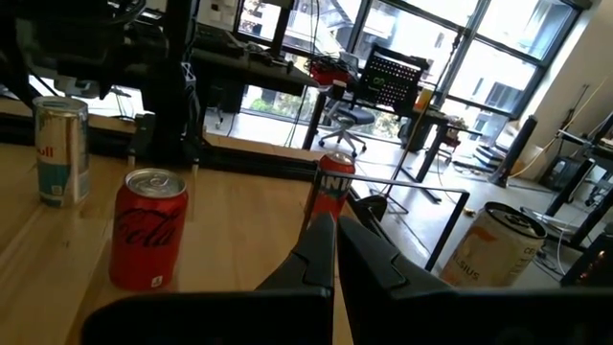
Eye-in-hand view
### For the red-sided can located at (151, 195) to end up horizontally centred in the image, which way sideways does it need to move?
right

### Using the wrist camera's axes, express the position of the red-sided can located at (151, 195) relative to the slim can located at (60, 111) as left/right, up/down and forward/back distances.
right: 14.4 cm, down: 9.2 cm, back: 7.1 cm

